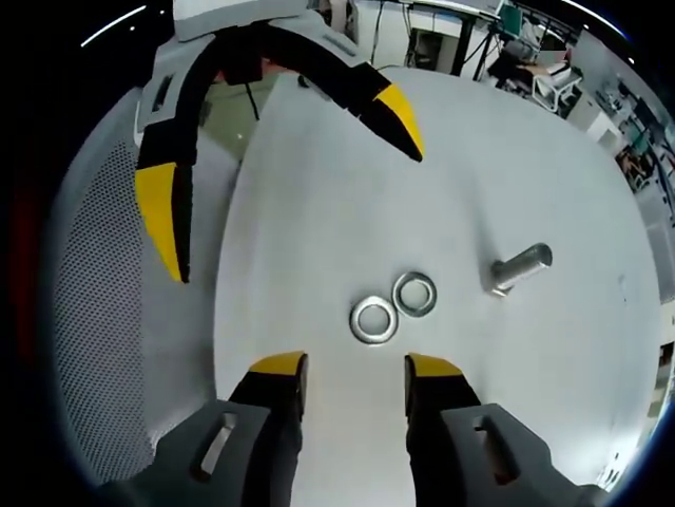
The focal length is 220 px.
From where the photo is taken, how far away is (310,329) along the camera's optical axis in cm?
15.5

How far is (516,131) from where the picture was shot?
23.9 centimetres

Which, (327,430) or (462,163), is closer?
(327,430)

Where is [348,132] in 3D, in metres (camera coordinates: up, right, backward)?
(0.141, 0.002, -0.223)

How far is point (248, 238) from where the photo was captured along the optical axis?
0.182 metres

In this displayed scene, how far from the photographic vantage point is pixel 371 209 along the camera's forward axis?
0.614 feet

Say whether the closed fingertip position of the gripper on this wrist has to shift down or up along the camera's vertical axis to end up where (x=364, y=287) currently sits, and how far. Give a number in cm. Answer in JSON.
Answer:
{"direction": "up", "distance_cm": 4.0}

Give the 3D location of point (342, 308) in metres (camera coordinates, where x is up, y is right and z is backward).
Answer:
(-0.037, -0.003, -0.160)

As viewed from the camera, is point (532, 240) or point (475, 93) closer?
point (532, 240)

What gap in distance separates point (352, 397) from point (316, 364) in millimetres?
36

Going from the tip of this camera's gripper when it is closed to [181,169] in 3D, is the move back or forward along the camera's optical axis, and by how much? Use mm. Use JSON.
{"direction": "back", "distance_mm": 55}

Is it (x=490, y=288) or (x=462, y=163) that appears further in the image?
(x=462, y=163)

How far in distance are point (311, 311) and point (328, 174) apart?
125 mm

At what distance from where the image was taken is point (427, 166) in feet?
0.671

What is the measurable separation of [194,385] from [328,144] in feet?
0.882

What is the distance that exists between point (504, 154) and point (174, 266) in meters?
0.343

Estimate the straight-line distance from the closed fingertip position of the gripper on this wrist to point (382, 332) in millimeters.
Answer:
36

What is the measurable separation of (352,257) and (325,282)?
1.13 inches

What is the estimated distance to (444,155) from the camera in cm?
21.0

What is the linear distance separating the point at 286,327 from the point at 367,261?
0.080 metres

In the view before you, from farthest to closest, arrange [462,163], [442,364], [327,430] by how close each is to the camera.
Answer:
[462,163], [327,430], [442,364]

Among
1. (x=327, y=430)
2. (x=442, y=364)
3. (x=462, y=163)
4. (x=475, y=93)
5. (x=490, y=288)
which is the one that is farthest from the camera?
(x=475, y=93)

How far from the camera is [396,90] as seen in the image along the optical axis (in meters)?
0.105

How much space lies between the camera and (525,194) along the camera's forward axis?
0.194 metres

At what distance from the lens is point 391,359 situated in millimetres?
146

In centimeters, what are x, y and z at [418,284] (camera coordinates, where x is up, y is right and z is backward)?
(-2.0, 5.4, -16.3)

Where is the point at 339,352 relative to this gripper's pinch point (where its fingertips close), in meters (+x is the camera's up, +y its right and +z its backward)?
(-0.005, -0.010, -0.024)
